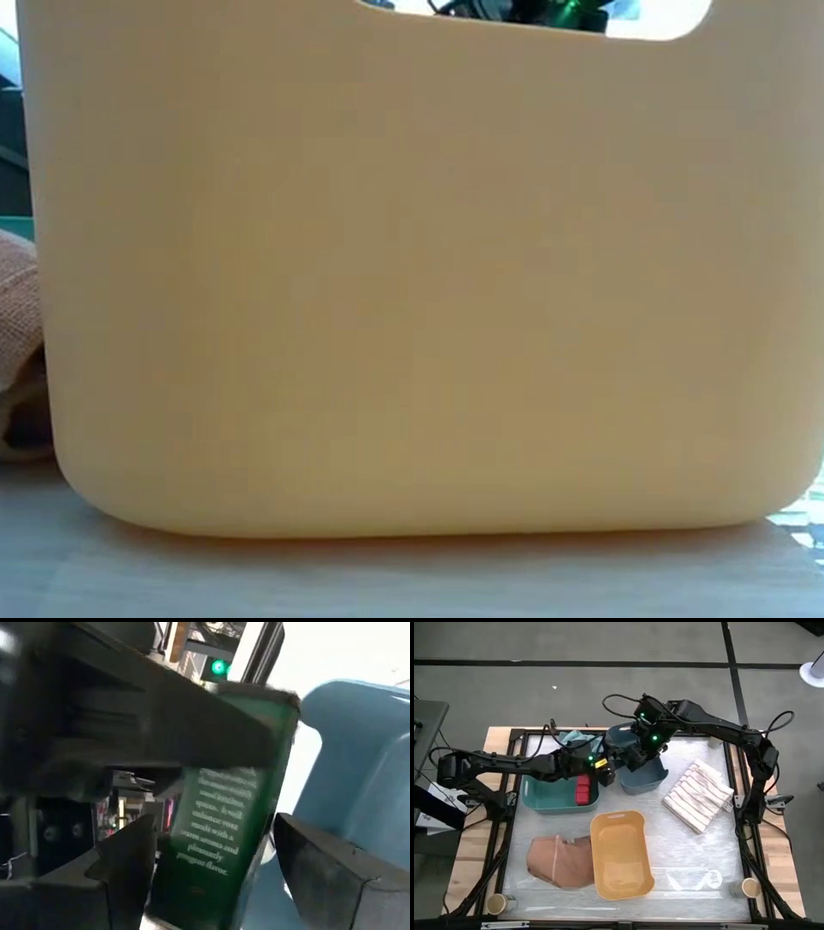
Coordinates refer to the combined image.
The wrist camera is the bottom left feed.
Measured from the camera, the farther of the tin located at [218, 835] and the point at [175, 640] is the point at [175, 640].
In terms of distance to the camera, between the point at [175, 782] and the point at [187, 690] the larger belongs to the point at [175, 782].
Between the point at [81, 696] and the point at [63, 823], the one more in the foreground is the point at [81, 696].
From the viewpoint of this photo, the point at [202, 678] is 2.128 m away.
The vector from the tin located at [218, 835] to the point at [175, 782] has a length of 0.080 m.
